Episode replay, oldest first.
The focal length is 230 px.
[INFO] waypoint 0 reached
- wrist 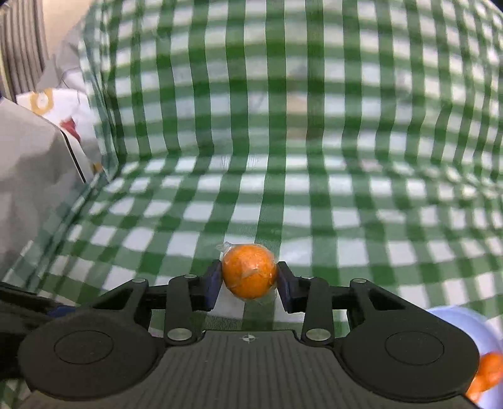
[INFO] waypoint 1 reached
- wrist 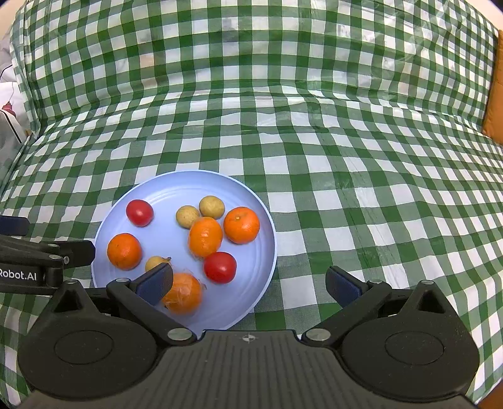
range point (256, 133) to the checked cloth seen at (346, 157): 0.14 m
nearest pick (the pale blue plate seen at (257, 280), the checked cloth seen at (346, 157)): the pale blue plate
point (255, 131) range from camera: 0.36 m
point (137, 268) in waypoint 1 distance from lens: 0.22 m
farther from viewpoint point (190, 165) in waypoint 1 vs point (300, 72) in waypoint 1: point (300, 72) in waypoint 1
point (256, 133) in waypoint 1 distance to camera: 0.36 m
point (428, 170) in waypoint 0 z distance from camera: 0.32 m
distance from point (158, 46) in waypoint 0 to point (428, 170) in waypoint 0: 0.51 m
